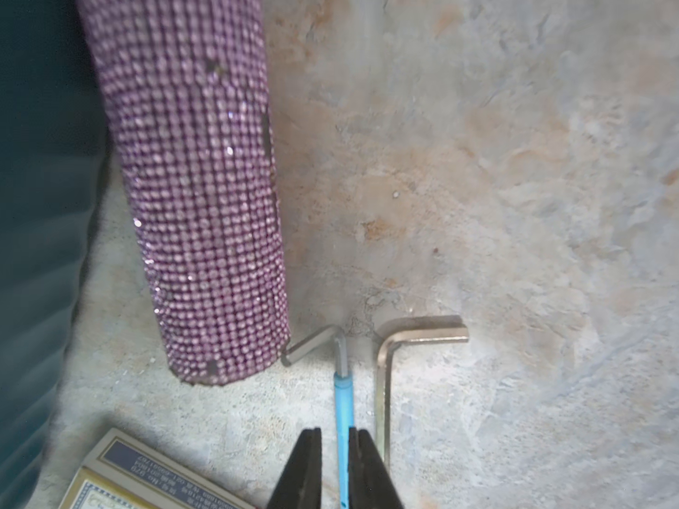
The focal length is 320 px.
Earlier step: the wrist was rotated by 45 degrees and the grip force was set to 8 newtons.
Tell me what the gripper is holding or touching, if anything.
Nothing clearly held; blue-sleeved hex key by the fingertips
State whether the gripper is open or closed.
The gripper looks slightly open, with a gap between its fingers.
Report the depth value at the purple rhinestone-covered microphone at (199, 182).
7.1 centimetres.
The bare steel L-shaped hex key at (382, 390) and the purple rhinestone-covered microphone at (199, 182): distance?
9.2 centimetres.
The blue-sleeved steel hex key at (344, 405) to point (408, 389), how far?
2.4 centimetres.
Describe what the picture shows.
A purple rhinestone-covered object, two L-shaped hex keys, part of a card box and a dark teal ridged object are on a mottled stone-like surface, with dark gripper fingers at the bottom edge.
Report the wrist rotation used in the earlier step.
45 degrees
